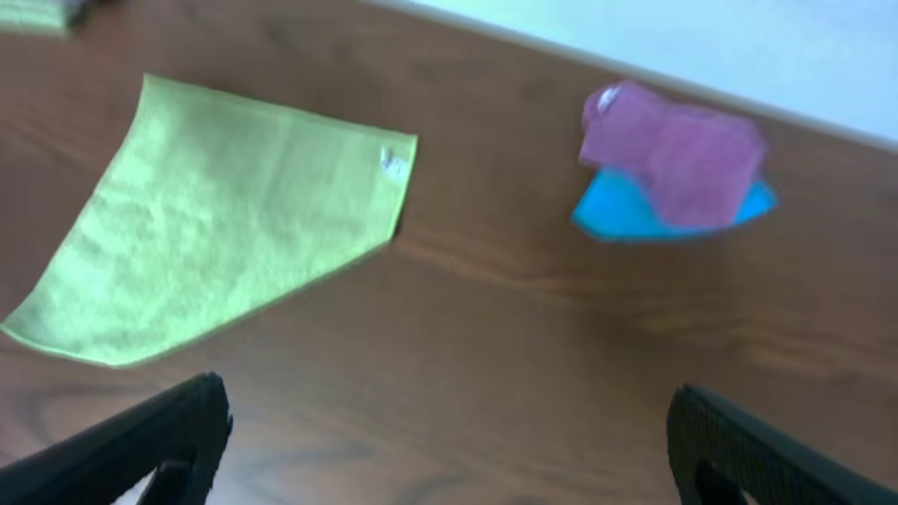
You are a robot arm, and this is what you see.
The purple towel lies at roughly 51 centimetres from the camera.
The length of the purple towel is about 18 centimetres.
